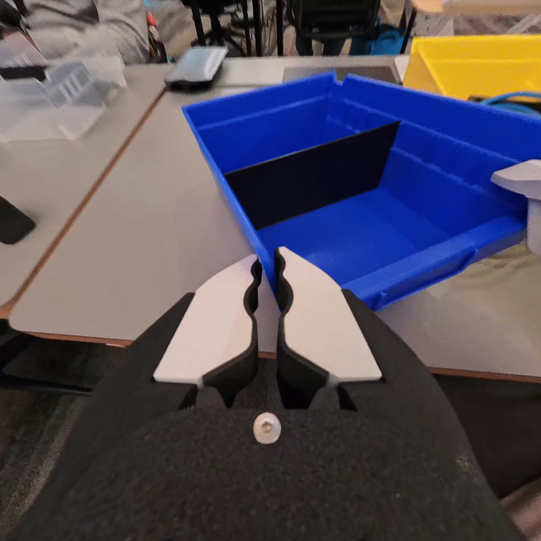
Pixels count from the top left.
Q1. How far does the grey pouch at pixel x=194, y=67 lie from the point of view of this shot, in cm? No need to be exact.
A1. 53 cm

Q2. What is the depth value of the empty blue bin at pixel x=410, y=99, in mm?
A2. 224 mm

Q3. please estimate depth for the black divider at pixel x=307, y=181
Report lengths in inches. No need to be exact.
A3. 9 in

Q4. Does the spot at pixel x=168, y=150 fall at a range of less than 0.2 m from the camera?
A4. no

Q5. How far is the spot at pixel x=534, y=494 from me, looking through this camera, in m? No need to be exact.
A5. 0.20 m

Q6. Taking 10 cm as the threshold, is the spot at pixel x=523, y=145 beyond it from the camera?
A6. yes

